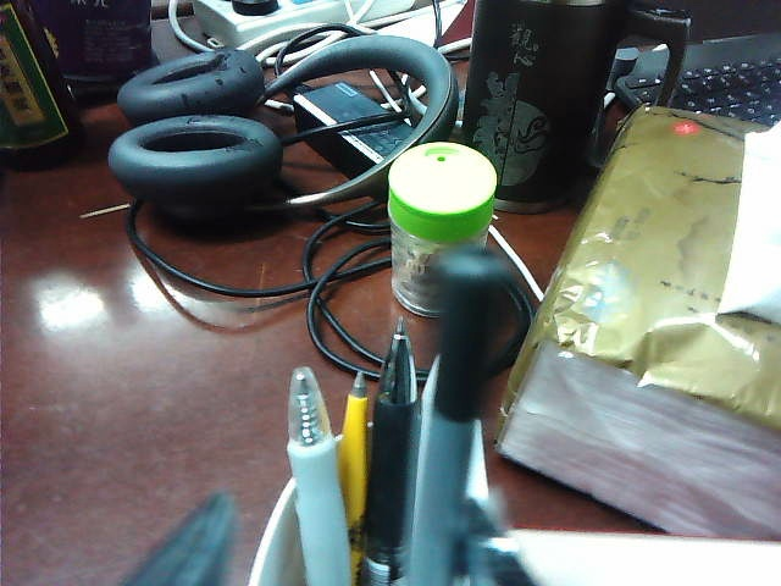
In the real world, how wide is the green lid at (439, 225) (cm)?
4.7 cm
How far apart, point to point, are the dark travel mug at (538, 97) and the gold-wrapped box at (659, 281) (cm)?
15.8 cm
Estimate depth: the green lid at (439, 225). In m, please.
0.248 m
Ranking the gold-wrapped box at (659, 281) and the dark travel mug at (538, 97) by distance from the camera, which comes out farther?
the dark travel mug
